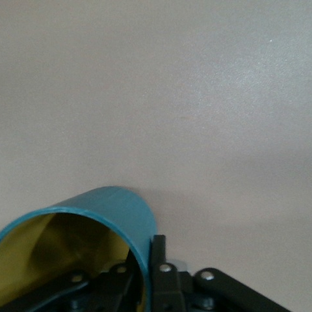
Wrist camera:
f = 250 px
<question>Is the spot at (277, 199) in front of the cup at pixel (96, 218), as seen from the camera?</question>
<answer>No</answer>
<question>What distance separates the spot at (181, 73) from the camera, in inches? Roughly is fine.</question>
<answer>About 8 inches from the camera.</answer>
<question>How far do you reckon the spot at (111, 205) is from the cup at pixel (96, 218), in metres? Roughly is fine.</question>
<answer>It's about 0.03 metres.</answer>
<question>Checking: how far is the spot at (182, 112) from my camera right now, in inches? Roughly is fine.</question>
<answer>The depth is 8 inches.</answer>
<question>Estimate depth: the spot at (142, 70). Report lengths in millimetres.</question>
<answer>Roughly 211 millimetres from the viewpoint.</answer>
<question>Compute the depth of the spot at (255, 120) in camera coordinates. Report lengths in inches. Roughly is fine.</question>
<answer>I'd say 8 inches.</answer>
